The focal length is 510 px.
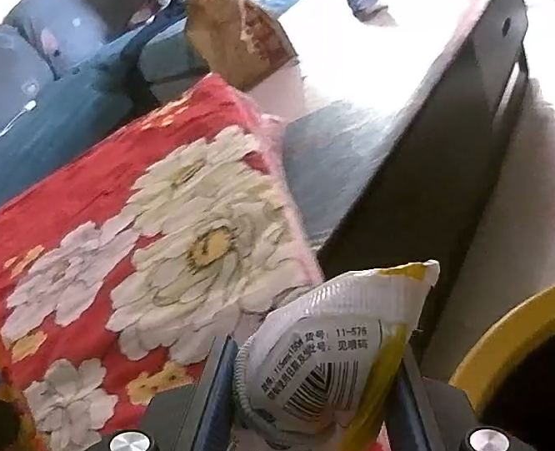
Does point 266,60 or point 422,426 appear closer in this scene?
point 422,426

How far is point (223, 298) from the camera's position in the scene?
1.042ft

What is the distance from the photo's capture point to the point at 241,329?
11.49 inches

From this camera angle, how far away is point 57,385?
1.091 ft

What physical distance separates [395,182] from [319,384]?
627 millimetres

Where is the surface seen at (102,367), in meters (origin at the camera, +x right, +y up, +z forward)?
(-0.120, -0.096, 0.328)

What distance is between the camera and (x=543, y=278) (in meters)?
0.92

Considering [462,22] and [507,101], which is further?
[507,101]

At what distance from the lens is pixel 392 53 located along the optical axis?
926 millimetres

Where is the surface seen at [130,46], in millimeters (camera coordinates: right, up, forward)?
(-670, 807, 2162)

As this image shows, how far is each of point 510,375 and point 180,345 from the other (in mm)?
196

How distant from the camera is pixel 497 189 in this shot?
1.16 m

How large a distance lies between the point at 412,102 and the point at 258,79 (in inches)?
17.14

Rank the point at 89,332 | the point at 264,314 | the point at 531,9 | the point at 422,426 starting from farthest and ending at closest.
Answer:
the point at 531,9 > the point at 89,332 > the point at 264,314 > the point at 422,426

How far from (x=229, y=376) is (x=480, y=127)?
1.03 meters

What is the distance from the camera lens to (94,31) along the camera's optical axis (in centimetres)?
272.6

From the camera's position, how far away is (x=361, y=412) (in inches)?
3.89
